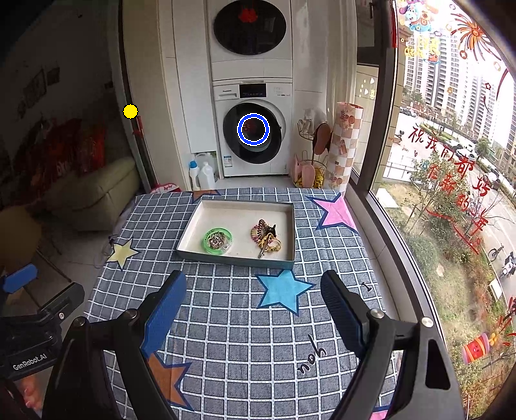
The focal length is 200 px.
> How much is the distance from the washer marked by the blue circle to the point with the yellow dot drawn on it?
91.3 cm
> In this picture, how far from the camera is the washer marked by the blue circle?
134.6 cm
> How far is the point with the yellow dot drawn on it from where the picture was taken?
101.9 cm
